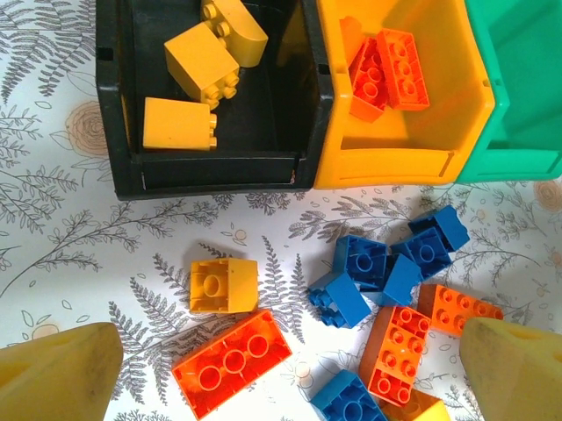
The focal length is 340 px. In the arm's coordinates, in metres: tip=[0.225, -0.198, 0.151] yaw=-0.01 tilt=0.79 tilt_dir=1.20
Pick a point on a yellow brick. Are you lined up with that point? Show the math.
Yellow brick: pixel (223, 282)
Spot straight below the gripper: (218, 319)
Error right in the picture ≈ -0.001 m
Error up in the picture ≈ 0.022 m
Picture right, in the arm's axes = (cos(yaw), sin(yaw)) = (cos(-0.01), sin(-0.01)) = (1.000, -0.010)
Picture up, in the arm's axes = (-sin(yaw), cos(yaw)) = (0.010, 1.000)
Move = error right * picture right + error up * picture up = -0.001 * (1.000, -0.010) + 0.022 * (0.010, 1.000) = (-0.001, 0.022) m
New position = tip + move = (0.225, -0.198) + (-0.001, 0.022) = (0.224, -0.176) m
Length of the move = sqrt((-0.001)^2 + 0.022^2) = 0.022 m
Lined up (within 0.02 m)? 0.022 >= 0.02, so no
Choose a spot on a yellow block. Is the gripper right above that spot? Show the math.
Yellow block: pixel (199, 63)
Spot straight below the gripper: (218, 319)
Error right in the picture ≈ -0.025 m
Error up in the picture ≈ 0.159 m
Picture right, in the arm's axes = (cos(yaw), sin(yaw)) = (cos(-0.01), sin(-0.01)) = (1.000, -0.010)
Picture up, in the arm's axes = (-sin(yaw), cos(yaw)) = (0.010, 1.000)
Move = error right * picture right + error up * picture up = -0.025 * (1.000, -0.010) + 0.159 * (0.010, 1.000) = (-0.023, 0.159) m
New position = tip + move = (0.225, -0.198) + (-0.023, 0.159) = (0.202, -0.039) m
Length of the move = sqrt((-0.023)^2 + 0.159^2) = 0.161 m
Lined up (within 0.02 m)? 0.161 >= 0.02, so no
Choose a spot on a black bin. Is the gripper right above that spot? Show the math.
Black bin: pixel (270, 133)
Spot straight below the gripper: (218, 319)
Error right in the picture ≈ 0.032 m
Error up in the picture ≈ 0.134 m
Picture right, in the arm's axes = (cos(yaw), sin(yaw)) = (cos(-0.01), sin(-0.01)) = (1.000, -0.010)
Picture up, in the arm's axes = (-sin(yaw), cos(yaw)) = (0.010, 1.000)
Move = error right * picture right + error up * picture up = 0.032 * (1.000, -0.010) + 0.134 * (0.010, 1.000) = (0.033, 0.134) m
New position = tip + move = (0.225, -0.198) + (0.033, 0.134) = (0.258, -0.064) m
Length of the move = sqrt(0.033^2 + 0.134^2) = 0.138 m
Lined up (within 0.02 m)? 0.138 >= 0.02, so no
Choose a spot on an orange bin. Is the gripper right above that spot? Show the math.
Orange bin: pixel (402, 133)
Spot straight below the gripper: (218, 319)
Error right in the picture ≈ 0.151 m
Error up in the picture ≈ 0.152 m
Picture right, in the arm's axes = (cos(yaw), sin(yaw)) = (cos(-0.01), sin(-0.01)) = (1.000, -0.010)
Picture up, in the arm's axes = (-sin(yaw), cos(yaw)) = (0.010, 1.000)
Move = error right * picture right + error up * picture up = 0.151 * (1.000, -0.010) + 0.152 * (0.010, 1.000) = (0.153, 0.150) m
New position = tip + move = (0.225, -0.198) + (0.153, 0.150) = (0.378, -0.048) m
Length of the move = sqrt(0.153^2 + 0.150^2) = 0.214 m
Lined up (within 0.02 m)? 0.214 >= 0.02, so no
